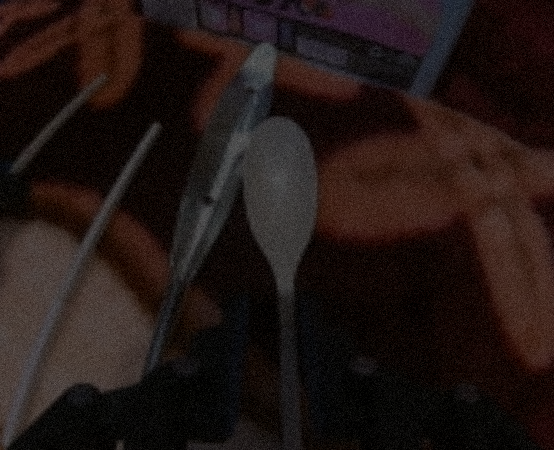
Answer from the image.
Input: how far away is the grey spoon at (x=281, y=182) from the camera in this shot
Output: 5.1 in.
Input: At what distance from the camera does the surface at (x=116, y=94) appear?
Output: 6.2 in.
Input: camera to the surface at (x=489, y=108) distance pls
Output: 6.7 in.
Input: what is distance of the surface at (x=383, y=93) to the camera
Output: 6.0 in.
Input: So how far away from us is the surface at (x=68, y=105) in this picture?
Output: 6.0 in.
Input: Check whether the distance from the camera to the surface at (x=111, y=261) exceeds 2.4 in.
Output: Yes.
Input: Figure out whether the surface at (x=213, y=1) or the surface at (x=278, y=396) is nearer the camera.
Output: The surface at (x=278, y=396).
